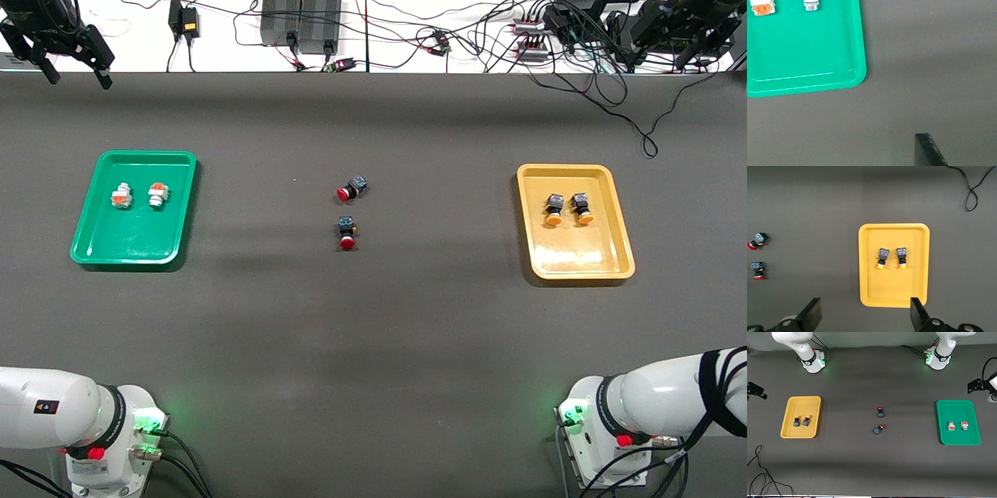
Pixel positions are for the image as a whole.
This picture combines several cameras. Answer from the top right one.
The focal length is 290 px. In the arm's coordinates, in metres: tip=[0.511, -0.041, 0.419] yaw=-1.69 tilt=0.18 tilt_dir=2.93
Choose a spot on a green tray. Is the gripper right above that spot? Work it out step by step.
Green tray: pixel (801, 47)
Going straight down, the gripper lands at: (847, 18)
Error right in the image ≈ -0.093 m
Error up in the image ≈ -0.059 m
Image right, in the arm's axes = (cos(yaw), sin(yaw)) = (cos(-1.69), sin(-1.69)) = (-0.119, -0.993)
Image up, in the arm's axes = (-sin(yaw), cos(yaw)) = (0.993, -0.119)
Move = error right × image right + error up × image up = -0.093 × (-0.119, -0.993) + (-0.059) × (0.993, -0.119) = (-0.048, 0.099) m
Target = tip + move = (0.511, -0.041) + (-0.048, 0.099) = (0.463, 0.058) m
Distance to move = √((-0.048)² + 0.099²) = 0.110 m
Lined up (within 0.02 m)? 0.110 ≥ 0.02, so no
